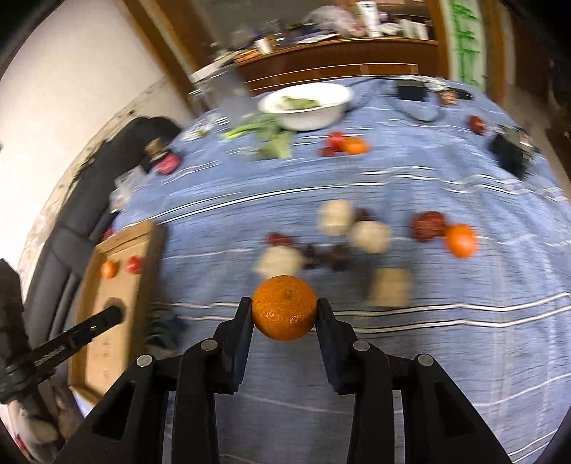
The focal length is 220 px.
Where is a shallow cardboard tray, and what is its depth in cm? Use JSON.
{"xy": [114, 342], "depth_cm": 24.1}
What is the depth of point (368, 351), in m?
0.072
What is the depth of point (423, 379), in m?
0.053
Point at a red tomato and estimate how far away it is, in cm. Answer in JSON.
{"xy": [134, 266], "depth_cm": 27.9}
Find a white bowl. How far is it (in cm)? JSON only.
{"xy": [322, 116], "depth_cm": 29.3}
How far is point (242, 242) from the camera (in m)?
0.256
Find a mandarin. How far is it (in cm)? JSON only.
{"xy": [284, 305], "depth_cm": 10.6}
